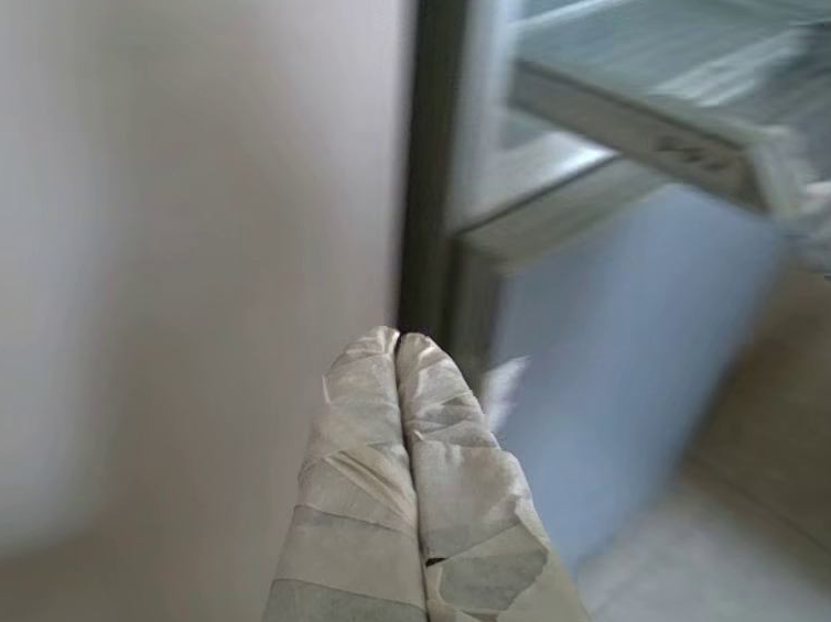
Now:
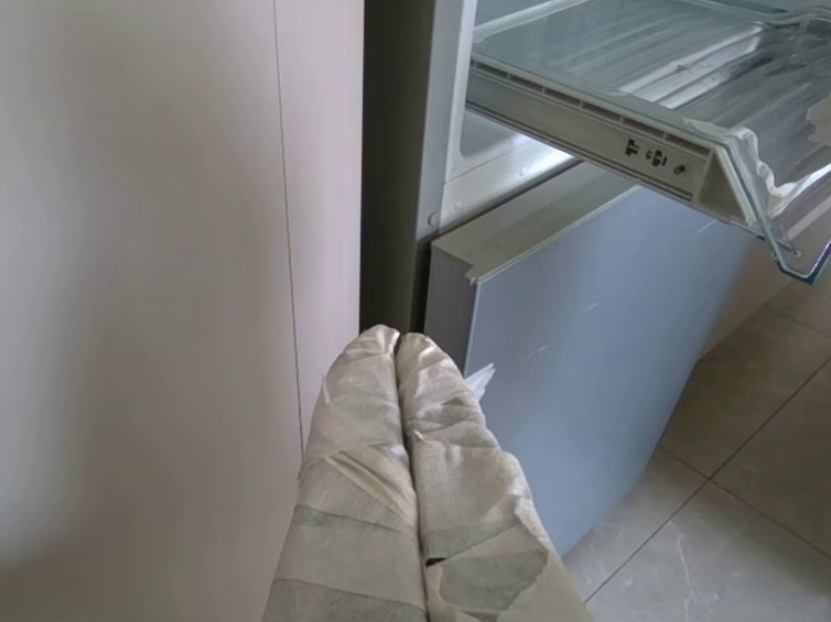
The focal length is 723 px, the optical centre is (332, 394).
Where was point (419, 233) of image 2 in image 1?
[450, 228]
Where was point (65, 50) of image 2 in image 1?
[121, 37]
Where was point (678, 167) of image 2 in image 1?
[712, 165]
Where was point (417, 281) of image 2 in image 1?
[447, 274]
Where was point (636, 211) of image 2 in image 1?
[670, 209]
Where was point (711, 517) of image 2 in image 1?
[735, 525]
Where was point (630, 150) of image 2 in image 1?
[664, 147]
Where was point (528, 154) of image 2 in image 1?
[564, 150]
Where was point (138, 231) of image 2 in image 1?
[182, 215]
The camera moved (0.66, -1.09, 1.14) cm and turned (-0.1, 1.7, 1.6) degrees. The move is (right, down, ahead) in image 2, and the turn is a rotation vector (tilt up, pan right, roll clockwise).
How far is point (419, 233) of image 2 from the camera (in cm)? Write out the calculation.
In image 1: (450, 228)
Lens distortion: small
Without the rotation = (450, 228) rotated by (0.1, -1.7, -1.6) degrees = (423, 224)
Parallax in y = 224 − 233 = -9 px, too small to triangulate
Depth by eye ≈ 55.2 cm
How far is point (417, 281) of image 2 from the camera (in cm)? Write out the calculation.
In image 1: (447, 274)
Lens distortion: small
Without the rotation = (447, 274) rotated by (0.1, -1.7, -1.6) degrees = (422, 270)
Parallax in y = 270 − 281 = -11 px
Pixels from centre = 270 − 394 = -124 px
Depth = (focal length × move down − pixels from centre × move ahead) ÷ parallax = (723 × (-1.09) − (-124) × 1.14) ÷ (-11) = (-788.07 − (-141.36)) ÷ (-11) = -646.71 ÷ (-11) = 58.8 cm
